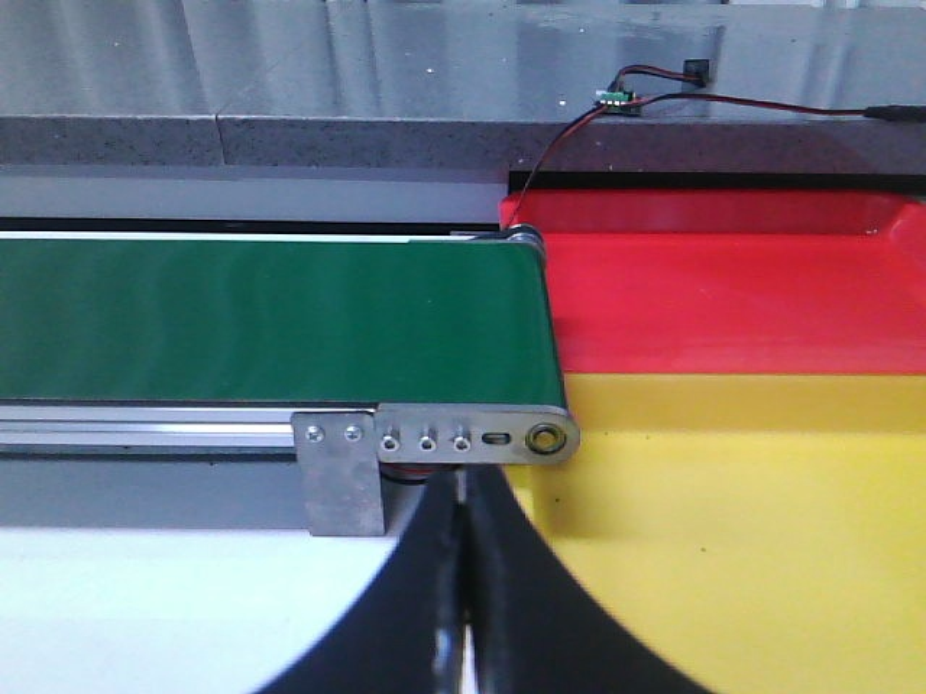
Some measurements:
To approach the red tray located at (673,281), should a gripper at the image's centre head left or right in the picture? right
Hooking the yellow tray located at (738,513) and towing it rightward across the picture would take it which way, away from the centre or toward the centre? away from the centre
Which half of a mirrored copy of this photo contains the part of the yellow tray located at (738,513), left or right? left
